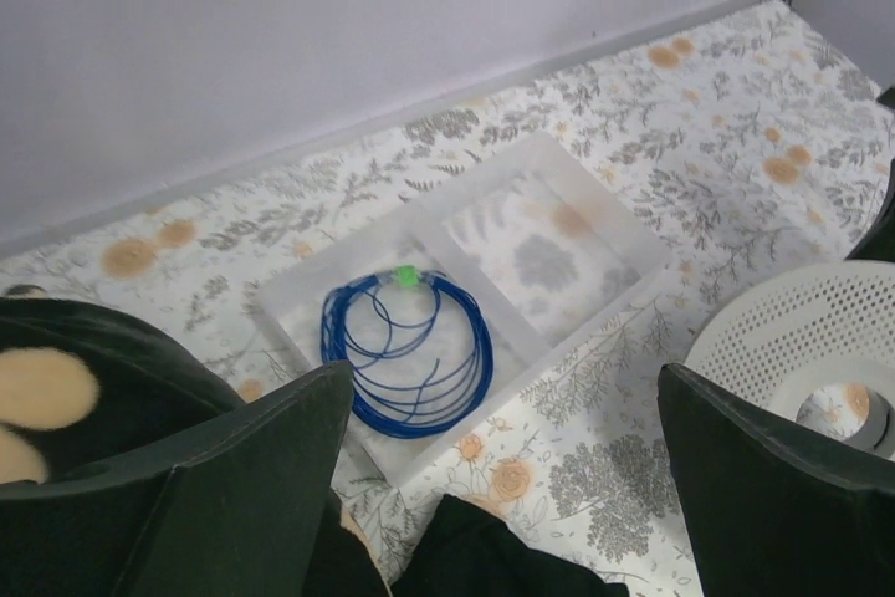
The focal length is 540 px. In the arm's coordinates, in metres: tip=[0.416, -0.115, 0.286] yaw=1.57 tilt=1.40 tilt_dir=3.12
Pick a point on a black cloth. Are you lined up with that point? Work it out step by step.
Black cloth: at (472, 560)
Spot straight below the gripper: (460, 516)
Error right in the picture: about 0.010 m
Error up in the picture: about -0.027 m
Picture right, in the arm's axes = (cos(yaw), sin(yaw)) = (cos(1.57), sin(1.57)) = (0.001, 1.000)
Picture up, in the arm's axes = (-sin(yaw), cos(yaw)) = (-1.000, 0.001)
Move = error right * picture right + error up * picture up = 0.010 * (0.001, 1.000) + (-0.027) * (-1.000, 0.001) = (0.027, 0.010) m
Goal = tip + move = (0.416, -0.115) + (0.027, 0.010) = (0.443, -0.105) m
Length of the move = sqrt(0.027^2 + 0.010^2) = 0.029 m
Lined up (within 0.02 m)? 0.029 >= 0.02, so no
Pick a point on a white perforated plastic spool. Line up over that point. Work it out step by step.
White perforated plastic spool: at (864, 322)
Spot straight below the gripper: (460, 516)
Error right in the picture: about 0.220 m
Error up in the picture: about 0.086 m
Picture right, in the arm's axes = (cos(yaw), sin(yaw)) = (cos(1.57), sin(1.57)) = (0.001, 1.000)
Picture up, in the arm's axes = (-sin(yaw), cos(yaw)) = (-1.000, 0.001)
Move = error right * picture right + error up * picture up = 0.220 * (0.001, 1.000) + 0.086 * (-1.000, 0.001) = (-0.086, 0.220) m
Goal = tip + move = (0.416, -0.115) + (-0.086, 0.220) = (0.330, 0.105) m
Length of the move = sqrt((-0.086)^2 + 0.220^2) = 0.236 m
Lined up before moving (within 0.02 m)? 0.236 >= 0.02, so no
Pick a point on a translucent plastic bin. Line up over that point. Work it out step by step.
Translucent plastic bin: at (523, 229)
Spot straight below the gripper: (460, 516)
Error right in the picture: about 0.048 m
Error up in the picture: about 0.259 m
Picture right, in the arm's axes = (cos(yaw), sin(yaw)) = (cos(1.57), sin(1.57)) = (0.001, 1.000)
Picture up, in the arm's axes = (-sin(yaw), cos(yaw)) = (-1.000, 0.001)
Move = error right * picture right + error up * picture up = 0.048 * (0.001, 1.000) + 0.259 * (-1.000, 0.001) = (-0.259, 0.048) m
Goal = tip + move = (0.416, -0.115) + (-0.259, 0.048) = (0.157, -0.067) m
Length of the move = sqrt((-0.259)^2 + 0.048^2) = 0.263 m
Lined up before moving (within 0.02 m)? 0.263 >= 0.02, so no
